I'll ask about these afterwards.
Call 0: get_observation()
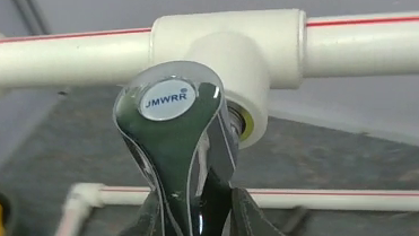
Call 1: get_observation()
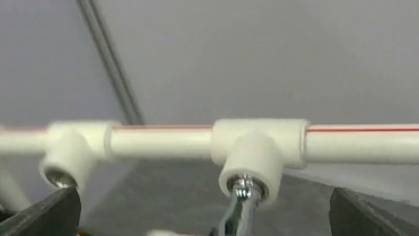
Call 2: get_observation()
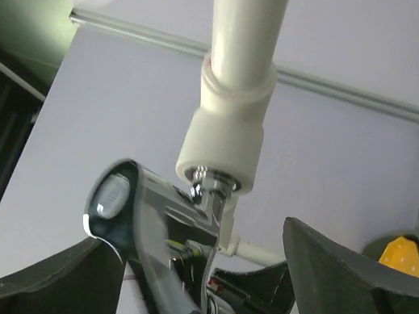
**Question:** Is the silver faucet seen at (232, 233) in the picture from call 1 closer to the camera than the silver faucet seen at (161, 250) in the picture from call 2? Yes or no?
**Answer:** No.

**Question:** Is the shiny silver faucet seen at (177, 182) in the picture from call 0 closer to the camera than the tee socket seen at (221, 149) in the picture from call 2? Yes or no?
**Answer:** Yes.

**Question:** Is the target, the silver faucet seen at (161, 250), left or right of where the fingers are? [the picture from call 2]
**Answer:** left

